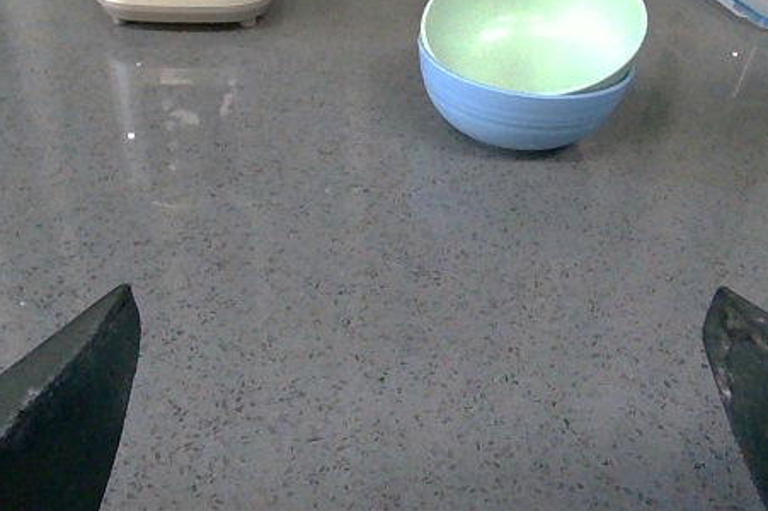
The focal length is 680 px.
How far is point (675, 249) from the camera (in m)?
0.354
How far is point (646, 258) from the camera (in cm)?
34.7
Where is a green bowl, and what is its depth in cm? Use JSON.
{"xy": [550, 22], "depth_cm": 45.4}
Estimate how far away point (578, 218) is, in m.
0.373
